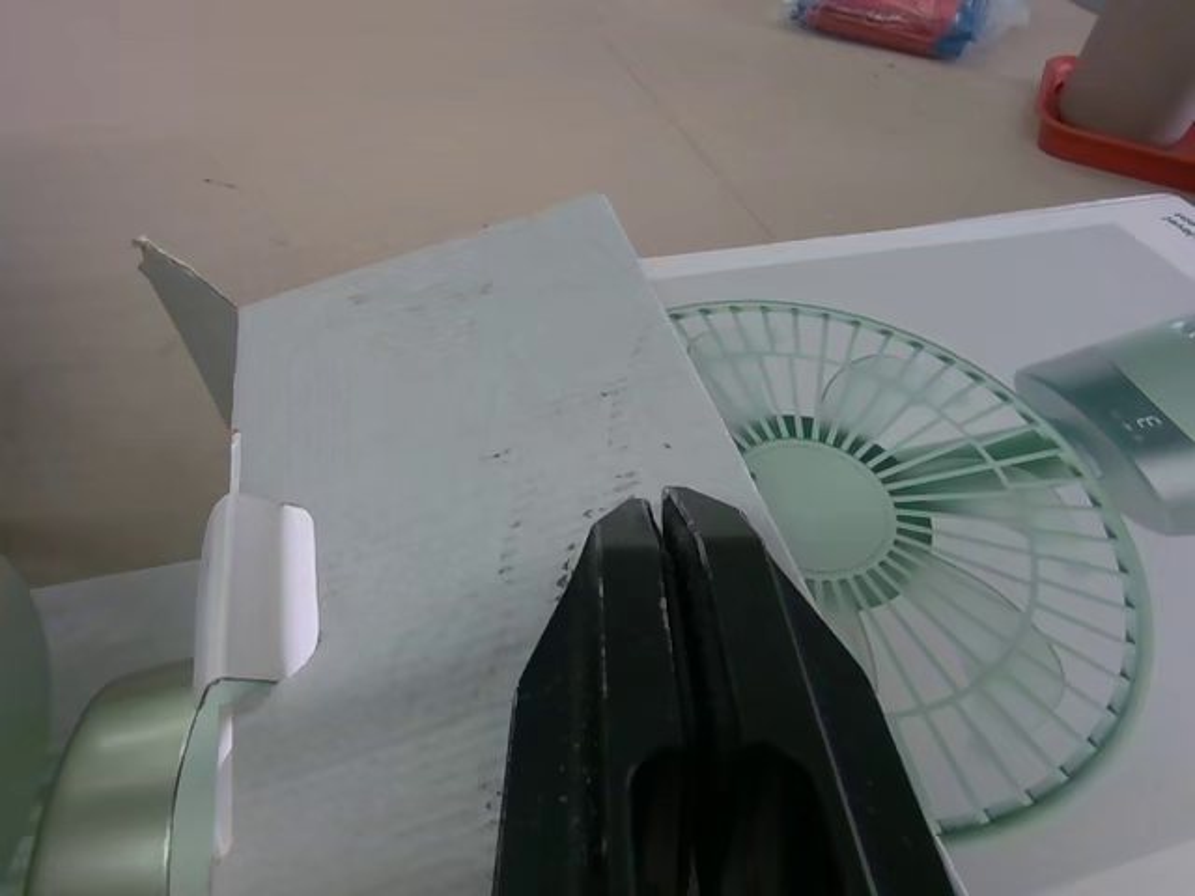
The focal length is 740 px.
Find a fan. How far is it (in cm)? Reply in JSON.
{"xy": [960, 549], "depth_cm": 12.2}
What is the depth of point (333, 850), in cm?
8.5
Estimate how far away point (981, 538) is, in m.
0.123
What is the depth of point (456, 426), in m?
0.124
